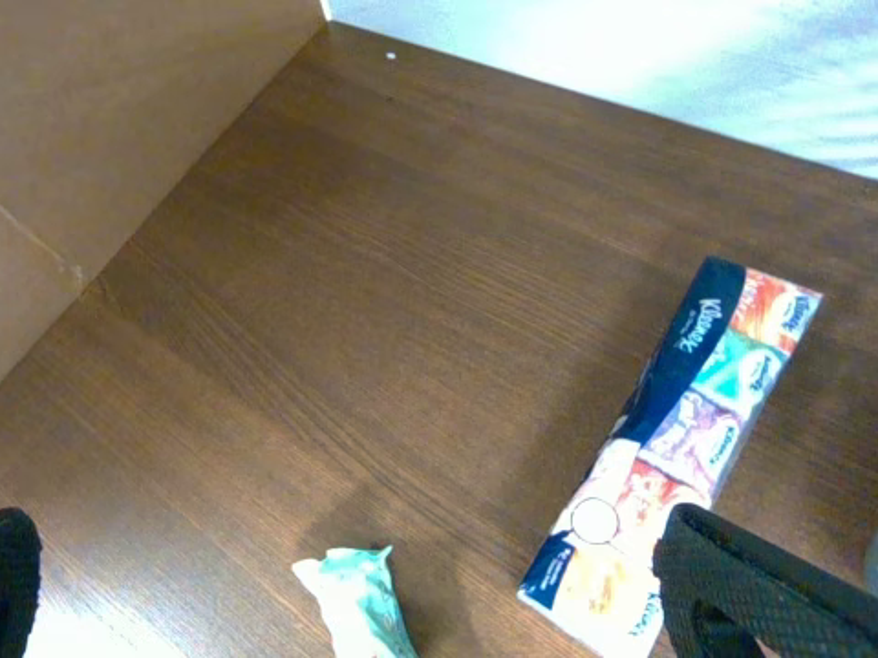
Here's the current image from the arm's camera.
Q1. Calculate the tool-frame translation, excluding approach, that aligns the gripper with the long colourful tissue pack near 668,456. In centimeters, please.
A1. Go 18.0cm to the right and 15.2cm down.

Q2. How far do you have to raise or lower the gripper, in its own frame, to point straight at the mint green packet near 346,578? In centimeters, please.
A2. The gripper should go 23.5cm down.

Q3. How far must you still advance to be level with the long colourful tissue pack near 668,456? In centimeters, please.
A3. That'd be 21.6cm.

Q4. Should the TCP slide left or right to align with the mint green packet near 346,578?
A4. Left, judging by the image.

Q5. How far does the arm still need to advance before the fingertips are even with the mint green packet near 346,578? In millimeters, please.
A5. Close to 199mm.

